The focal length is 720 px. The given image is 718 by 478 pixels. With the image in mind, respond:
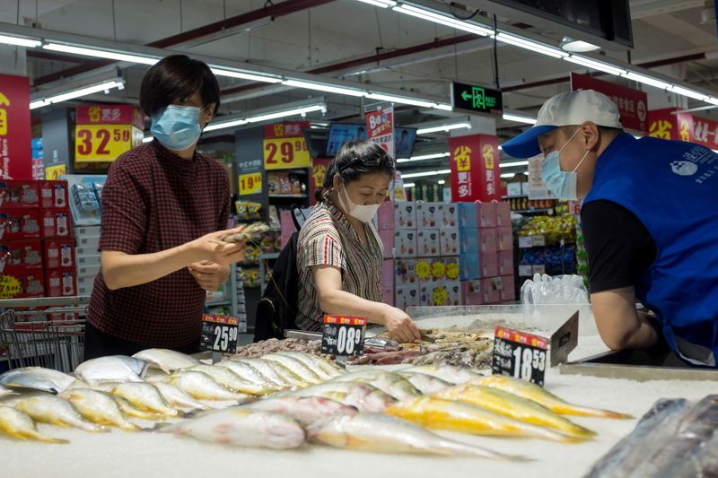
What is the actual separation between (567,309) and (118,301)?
1.84 metres

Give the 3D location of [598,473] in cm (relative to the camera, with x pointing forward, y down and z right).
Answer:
(95, 31, 32)

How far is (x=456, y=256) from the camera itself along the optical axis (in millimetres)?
12336

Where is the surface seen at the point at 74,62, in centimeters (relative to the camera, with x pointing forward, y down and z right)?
(1523, -375, -602)

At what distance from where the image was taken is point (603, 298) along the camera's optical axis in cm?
204

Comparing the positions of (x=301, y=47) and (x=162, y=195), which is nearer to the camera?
(x=162, y=195)

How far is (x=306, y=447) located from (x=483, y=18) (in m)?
8.77

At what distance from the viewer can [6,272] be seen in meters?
7.82

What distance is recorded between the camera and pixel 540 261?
13.6m

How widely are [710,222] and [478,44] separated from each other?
40.2ft

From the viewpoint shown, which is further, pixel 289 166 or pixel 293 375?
pixel 289 166

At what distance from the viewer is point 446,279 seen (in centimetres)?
1209

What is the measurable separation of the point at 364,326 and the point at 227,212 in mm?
906

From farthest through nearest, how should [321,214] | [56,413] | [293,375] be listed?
1. [321,214]
2. [293,375]
3. [56,413]

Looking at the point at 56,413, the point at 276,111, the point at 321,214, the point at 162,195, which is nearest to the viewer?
the point at 56,413

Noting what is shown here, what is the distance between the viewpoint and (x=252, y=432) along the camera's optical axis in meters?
1.24

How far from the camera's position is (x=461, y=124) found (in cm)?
1809

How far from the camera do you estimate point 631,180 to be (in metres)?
2.02

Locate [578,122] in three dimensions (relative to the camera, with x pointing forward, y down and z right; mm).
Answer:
(2318, -376, 708)

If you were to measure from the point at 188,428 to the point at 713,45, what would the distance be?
17.7 m

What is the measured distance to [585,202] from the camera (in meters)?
2.09

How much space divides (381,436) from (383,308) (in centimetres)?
153

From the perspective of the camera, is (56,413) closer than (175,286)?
Yes
